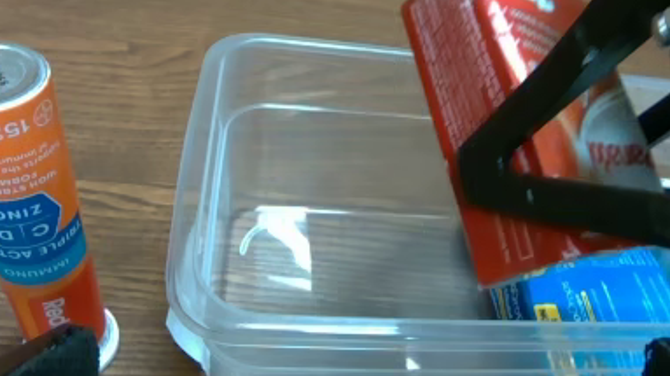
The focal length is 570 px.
Suppose two copies of the red box located at <488, 18> slid sideways at the same speed in opposite directions. Which way, right or left, is the one that exits the photo last going?
Answer:
left
To push the red box located at <488, 18> off the nearer of the photo's left and right edges, which side of it do I poke, right or left?
Answer:
left
